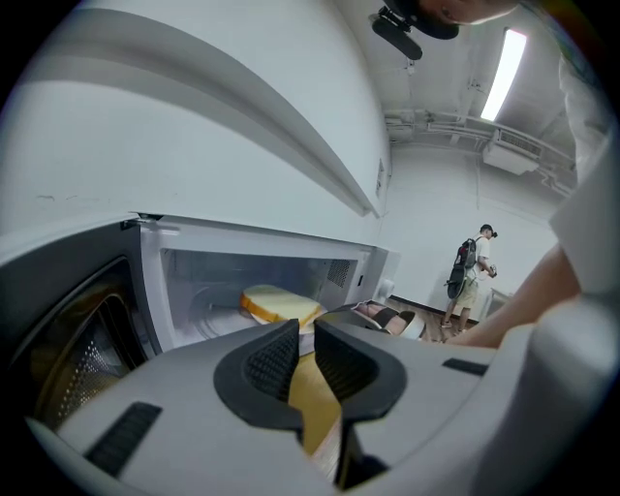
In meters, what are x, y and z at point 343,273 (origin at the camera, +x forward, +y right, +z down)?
(0.298, 0.071, 0.054)

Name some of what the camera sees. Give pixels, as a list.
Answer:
- white plate [307, 338]
- person [470, 272]

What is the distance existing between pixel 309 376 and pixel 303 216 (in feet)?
3.039

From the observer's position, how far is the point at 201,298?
29.2cm

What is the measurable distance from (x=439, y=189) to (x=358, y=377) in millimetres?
3435

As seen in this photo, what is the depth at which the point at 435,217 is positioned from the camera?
86.68 inches

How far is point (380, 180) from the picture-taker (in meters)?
2.133

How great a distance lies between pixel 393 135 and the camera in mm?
2282

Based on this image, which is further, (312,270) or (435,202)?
(435,202)

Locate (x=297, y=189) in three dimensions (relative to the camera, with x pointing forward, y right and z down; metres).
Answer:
(0.910, -0.077, -0.382)

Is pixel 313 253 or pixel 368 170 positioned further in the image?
pixel 368 170

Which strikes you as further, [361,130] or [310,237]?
[361,130]

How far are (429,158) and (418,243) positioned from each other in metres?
1.802

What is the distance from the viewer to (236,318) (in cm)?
28.0

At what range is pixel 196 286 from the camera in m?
0.323

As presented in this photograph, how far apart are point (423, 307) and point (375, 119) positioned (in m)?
3.224

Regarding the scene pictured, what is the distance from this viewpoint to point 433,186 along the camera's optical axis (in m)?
2.204

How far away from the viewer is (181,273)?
292mm
